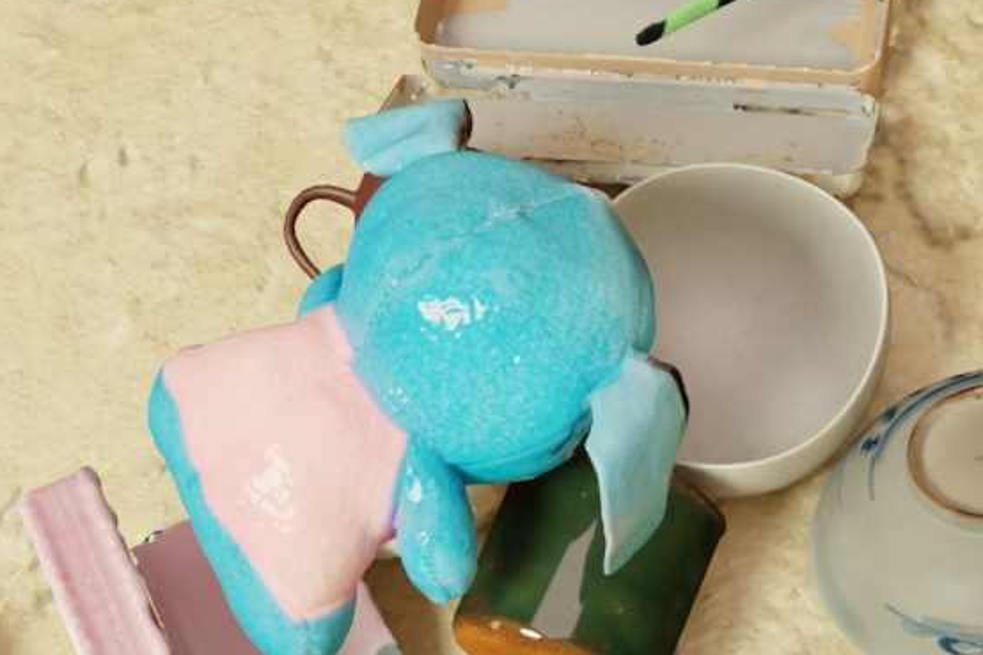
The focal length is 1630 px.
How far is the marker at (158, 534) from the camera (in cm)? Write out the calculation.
Opposite edges: (142, 537), (398, 550)
Actual span across the view ~ 10.7 cm
Apparent span = sqrt((398 - 142)**2 + (550 - 537)**2) = 256 px
Distance from the camera = focal length * actual span / apparent span = 1630 * 10.7 / 256 = 68.1 cm
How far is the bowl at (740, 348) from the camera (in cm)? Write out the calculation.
Opposite edges: (749, 165), (749, 496)
Actual span across the view ~ 13.3 cm
Apparent span = 496 - 165 = 331 px
Distance from the camera = focal length * actual span / apparent span = 1630 * 13.3 / 331 = 65.5 cm
